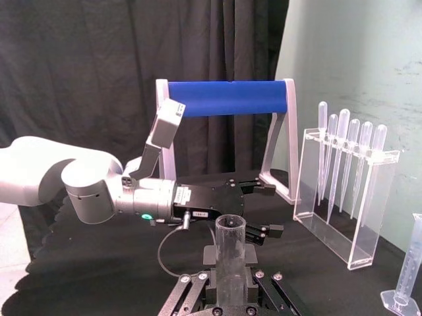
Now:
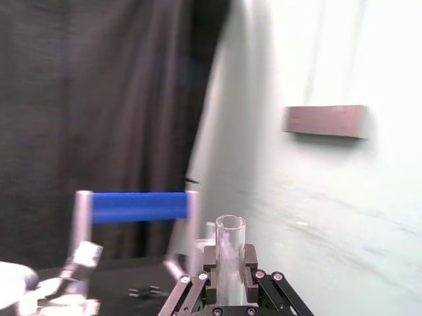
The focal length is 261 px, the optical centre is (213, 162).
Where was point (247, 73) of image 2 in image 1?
out of view
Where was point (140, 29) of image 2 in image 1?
out of view
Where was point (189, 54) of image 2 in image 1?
out of view
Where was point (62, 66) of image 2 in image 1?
out of view
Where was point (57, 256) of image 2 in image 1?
hidden
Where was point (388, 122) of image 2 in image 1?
out of view
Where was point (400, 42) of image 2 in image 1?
out of view
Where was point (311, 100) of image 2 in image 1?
out of view
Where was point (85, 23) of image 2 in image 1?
out of view
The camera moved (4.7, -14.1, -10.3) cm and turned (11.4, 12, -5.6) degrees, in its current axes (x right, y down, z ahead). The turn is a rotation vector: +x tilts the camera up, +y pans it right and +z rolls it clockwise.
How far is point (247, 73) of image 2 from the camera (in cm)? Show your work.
Match in image 1: out of view, so can't triangulate
Estimated depth ≈ 130.9 cm
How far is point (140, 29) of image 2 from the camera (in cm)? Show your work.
Match in image 1: out of view, so can't triangulate
Estimated depth ≈ 118.9 cm
